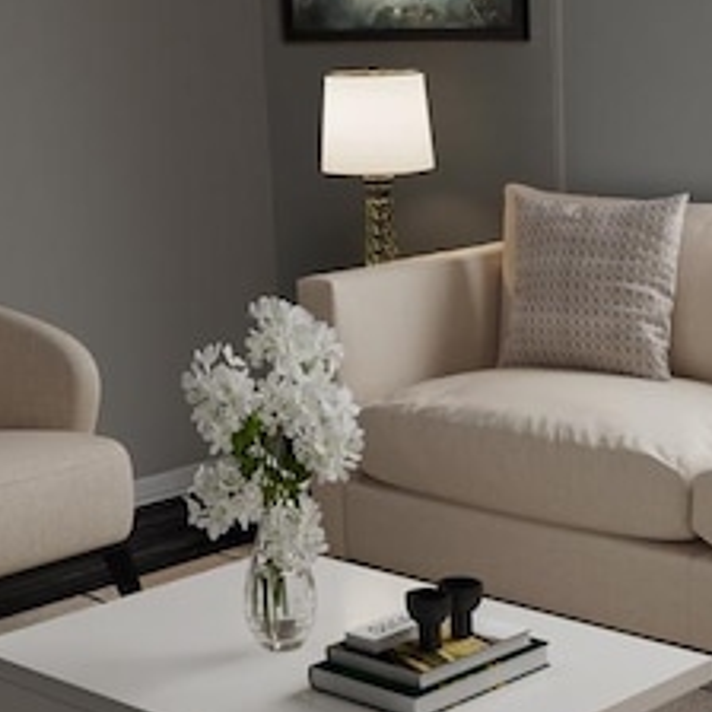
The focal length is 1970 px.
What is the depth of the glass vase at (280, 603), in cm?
301.2
